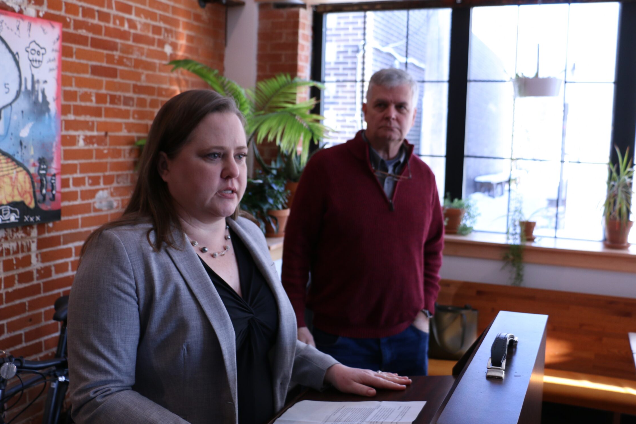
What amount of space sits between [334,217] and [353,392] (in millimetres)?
995

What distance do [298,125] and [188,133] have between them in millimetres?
2543

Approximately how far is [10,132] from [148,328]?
6.81 ft

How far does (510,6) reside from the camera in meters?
4.16

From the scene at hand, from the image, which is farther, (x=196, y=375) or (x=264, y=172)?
(x=264, y=172)

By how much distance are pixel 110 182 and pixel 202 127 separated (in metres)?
2.40

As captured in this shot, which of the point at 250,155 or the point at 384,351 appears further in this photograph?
the point at 250,155

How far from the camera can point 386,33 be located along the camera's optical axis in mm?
4535

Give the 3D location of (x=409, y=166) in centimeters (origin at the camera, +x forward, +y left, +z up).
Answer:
(250, -38, 19)

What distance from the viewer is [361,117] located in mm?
4646

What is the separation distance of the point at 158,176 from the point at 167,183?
0.09 feet

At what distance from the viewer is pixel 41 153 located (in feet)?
9.89

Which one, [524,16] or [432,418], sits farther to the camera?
[524,16]

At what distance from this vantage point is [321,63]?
4.72 m

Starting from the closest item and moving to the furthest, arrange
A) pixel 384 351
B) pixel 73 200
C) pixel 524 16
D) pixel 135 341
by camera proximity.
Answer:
pixel 135 341
pixel 384 351
pixel 73 200
pixel 524 16

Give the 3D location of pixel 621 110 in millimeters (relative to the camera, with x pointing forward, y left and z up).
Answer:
(3954, -1996, 666)

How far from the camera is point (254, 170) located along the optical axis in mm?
4596

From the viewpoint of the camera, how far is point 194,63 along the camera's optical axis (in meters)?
3.80

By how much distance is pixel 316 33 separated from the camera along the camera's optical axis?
4.67 meters

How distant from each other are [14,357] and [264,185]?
1.95 m

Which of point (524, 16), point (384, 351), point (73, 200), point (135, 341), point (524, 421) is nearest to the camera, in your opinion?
point (524, 421)

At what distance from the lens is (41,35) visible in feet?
9.74

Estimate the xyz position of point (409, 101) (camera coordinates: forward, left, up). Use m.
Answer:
(2.41, -0.37, 0.44)
